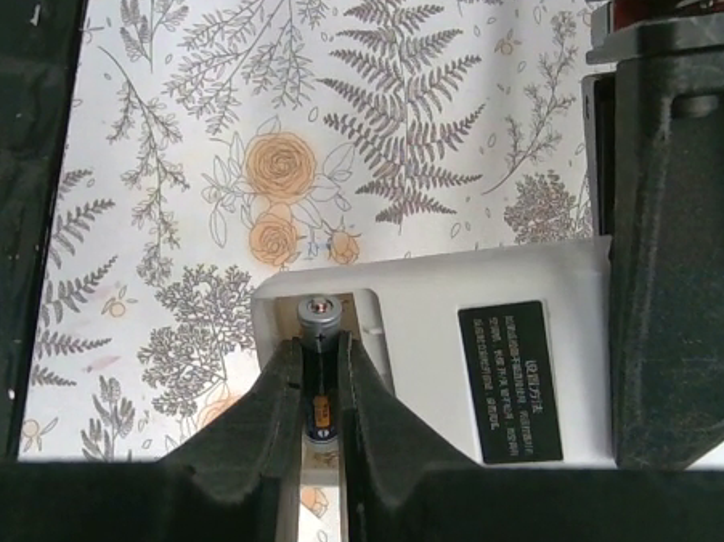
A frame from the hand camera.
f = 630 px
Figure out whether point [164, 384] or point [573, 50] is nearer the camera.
Point [164, 384].
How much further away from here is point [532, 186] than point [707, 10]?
~30.1 cm.
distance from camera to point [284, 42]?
~35.3 cm.
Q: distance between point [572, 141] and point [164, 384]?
~28.1 cm.
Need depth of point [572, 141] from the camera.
~39.6 cm.
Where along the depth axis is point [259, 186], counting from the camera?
~34.5 cm.
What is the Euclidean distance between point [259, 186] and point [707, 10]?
~27.8 cm.
